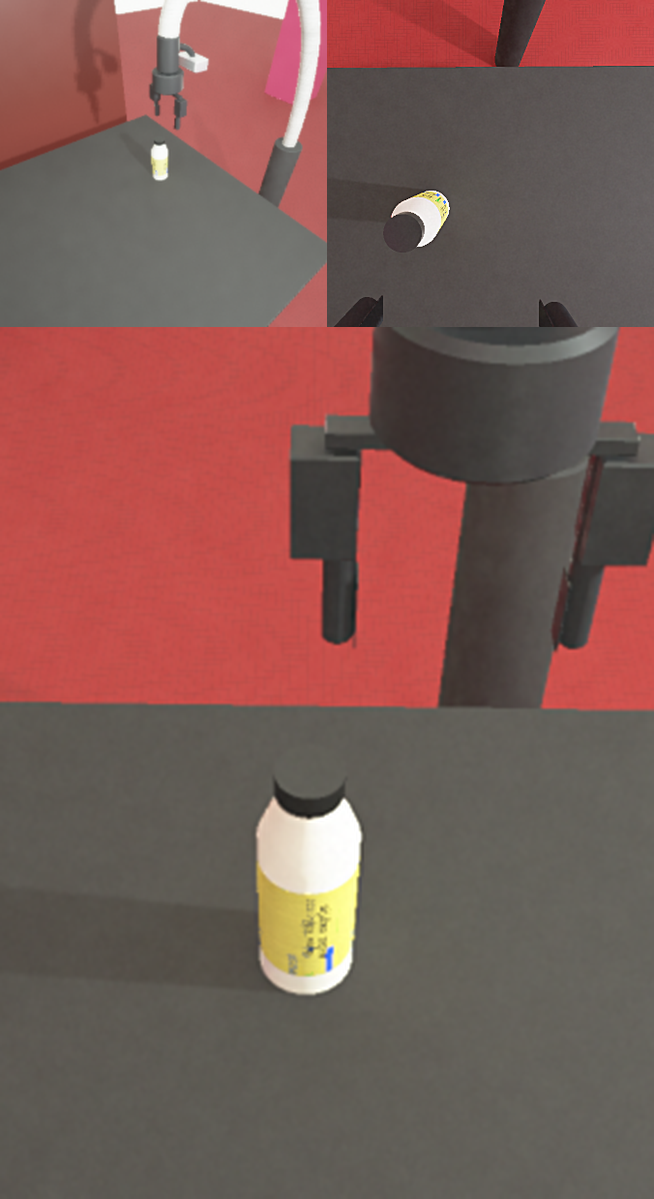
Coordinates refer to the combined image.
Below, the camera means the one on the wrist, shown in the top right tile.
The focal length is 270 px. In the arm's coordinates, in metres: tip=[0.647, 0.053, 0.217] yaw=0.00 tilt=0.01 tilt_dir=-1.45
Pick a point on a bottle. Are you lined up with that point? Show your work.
Bottle: pixel (411, 225)
Spot straight below the gripper: (470, 219)
Gap right in the image ≈ -0.043 m
Gap up in the image ≈ 0.020 m, ignoring height (the point only appears below the landing spot because of the viewpoint)
Image right, in the arm's axes = (cos(yaw), sin(yaw)) = (cos(0.00), sin(0.00)) = (1.000, 0.000)
Image up, in the arm's axes = (-sin(yaw), cos(yaw)) = (0.000, 1.000)
Move = gap right · image right + gap up · image up = -0.043 · (1.000, 0.000) + 0.020 · (0.000, 1.000) = (-0.043, 0.020) m
Goal = tip + move = (0.647, 0.053) + (-0.043, 0.020) = (0.604, 0.073) m
Distance to move = √((-0.043)² + 0.020²) = 0.047 m
Lined up (within 0.02 m)? 0.047 ≥ 0.02, so no
